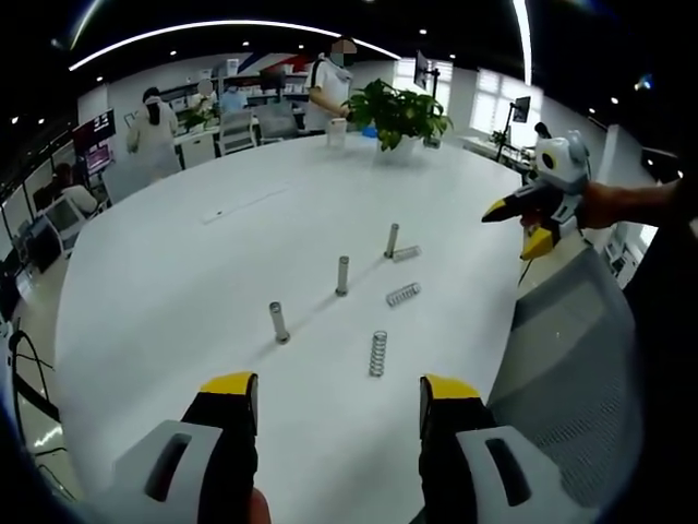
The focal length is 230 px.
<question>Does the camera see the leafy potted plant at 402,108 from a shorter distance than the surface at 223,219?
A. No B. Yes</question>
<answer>A.</answer>
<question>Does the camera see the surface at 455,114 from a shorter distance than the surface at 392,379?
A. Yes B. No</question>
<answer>B.</answer>
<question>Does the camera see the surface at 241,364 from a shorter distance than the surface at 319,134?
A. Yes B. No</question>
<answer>A.</answer>
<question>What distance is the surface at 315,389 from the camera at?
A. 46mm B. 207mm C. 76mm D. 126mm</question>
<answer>B.</answer>
